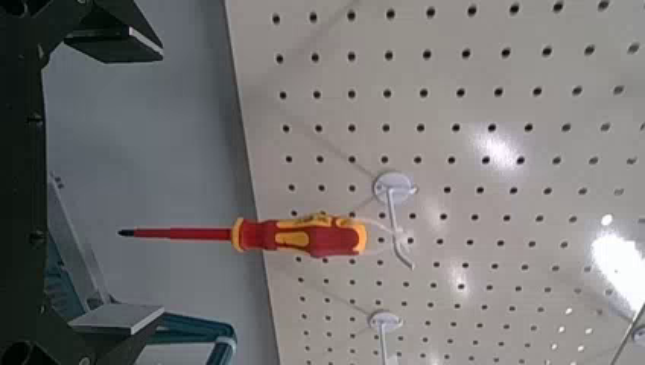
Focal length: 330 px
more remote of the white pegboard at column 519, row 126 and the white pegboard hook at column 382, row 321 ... the white pegboard hook
